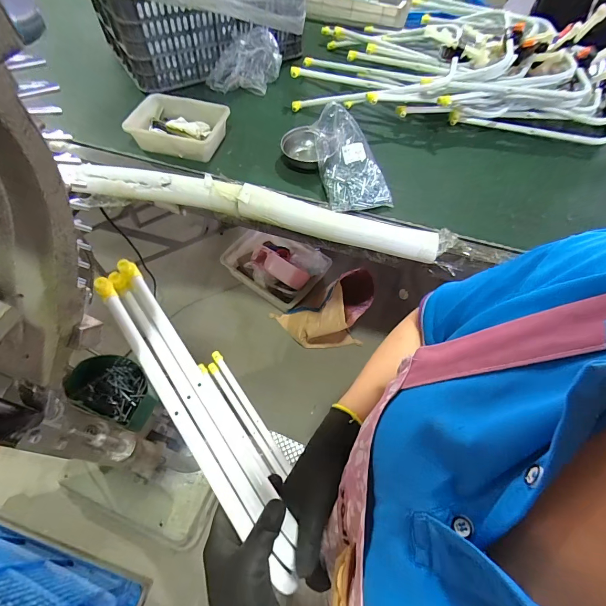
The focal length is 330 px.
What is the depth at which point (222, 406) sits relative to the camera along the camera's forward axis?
798 mm

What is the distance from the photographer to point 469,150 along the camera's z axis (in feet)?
3.261

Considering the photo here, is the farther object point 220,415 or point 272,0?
point 272,0

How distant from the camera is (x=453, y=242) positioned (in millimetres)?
779

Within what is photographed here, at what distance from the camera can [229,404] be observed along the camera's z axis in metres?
0.811

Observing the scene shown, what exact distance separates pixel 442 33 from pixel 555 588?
58.95 inches

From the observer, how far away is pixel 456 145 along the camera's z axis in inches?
40.14

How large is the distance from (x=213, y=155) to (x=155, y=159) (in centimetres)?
15.3

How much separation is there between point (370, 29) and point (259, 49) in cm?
64.9

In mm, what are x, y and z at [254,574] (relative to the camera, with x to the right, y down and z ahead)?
(-42, 235, 289)

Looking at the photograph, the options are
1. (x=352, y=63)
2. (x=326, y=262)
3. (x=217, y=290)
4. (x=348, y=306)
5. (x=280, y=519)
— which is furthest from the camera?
(x=217, y=290)

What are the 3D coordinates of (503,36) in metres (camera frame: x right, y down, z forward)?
(0.651, -0.863, 1.080)

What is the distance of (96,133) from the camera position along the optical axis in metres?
0.896

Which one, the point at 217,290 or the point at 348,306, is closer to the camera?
the point at 348,306

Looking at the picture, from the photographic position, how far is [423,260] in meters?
0.788

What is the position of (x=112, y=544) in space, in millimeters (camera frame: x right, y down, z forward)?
(-647, 818, 1131)

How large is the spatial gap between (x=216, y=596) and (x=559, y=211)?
1056 mm

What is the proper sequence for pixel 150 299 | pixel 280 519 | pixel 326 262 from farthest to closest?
pixel 326 262 → pixel 150 299 → pixel 280 519

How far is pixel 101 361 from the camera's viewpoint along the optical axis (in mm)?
629

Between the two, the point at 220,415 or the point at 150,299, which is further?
the point at 220,415

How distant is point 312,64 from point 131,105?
60.9cm

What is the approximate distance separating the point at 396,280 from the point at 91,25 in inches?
65.32

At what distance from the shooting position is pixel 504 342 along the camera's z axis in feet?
0.718
